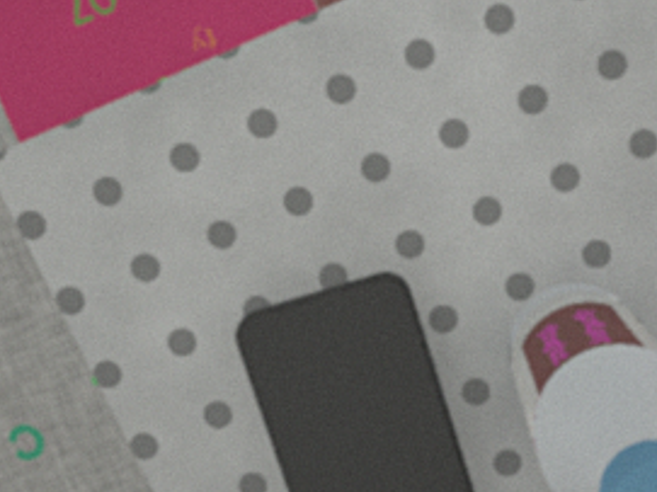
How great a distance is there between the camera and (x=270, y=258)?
393mm

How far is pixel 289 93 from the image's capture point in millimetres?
379

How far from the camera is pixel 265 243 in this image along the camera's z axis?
392 mm

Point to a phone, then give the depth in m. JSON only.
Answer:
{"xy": [369, 442], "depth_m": 0.395}

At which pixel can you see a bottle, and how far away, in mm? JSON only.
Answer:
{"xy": [616, 422], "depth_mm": 262}

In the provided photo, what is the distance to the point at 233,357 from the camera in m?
0.402
